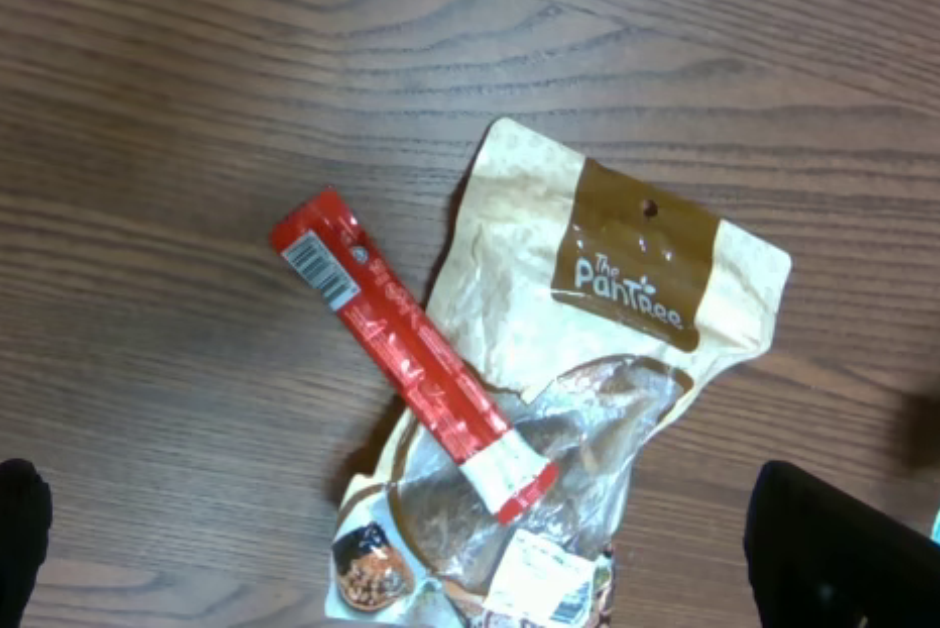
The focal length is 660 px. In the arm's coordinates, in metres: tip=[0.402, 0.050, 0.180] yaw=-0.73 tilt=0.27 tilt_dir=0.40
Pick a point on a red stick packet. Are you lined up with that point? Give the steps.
Red stick packet: at (319, 241)
Where the gripper would land: (336, 257)
Offset right in the image ≈ -0.006 m
Offset up in the image ≈ 0.007 m
Image right, in the arm's axes = (cos(yaw), sin(yaw)) = (cos(-0.73), sin(-0.73)) = (0.745, -0.667)
Image up, in the arm's axes = (-sin(yaw), cos(yaw)) = (0.667, 0.745)
Move = offset right × image right + offset up × image up = -0.006 × (0.745, -0.667) + 0.007 × (0.667, 0.745) = (0.000, 0.009) m
New position = tip + move = (0.402, 0.050) + (0.000, 0.009) = (0.402, 0.059) m
Length of the move = √(0.000² + 0.009²) = 0.009 m
Lined up (within 0.02 m)? 0.009 < 0.02, so yes
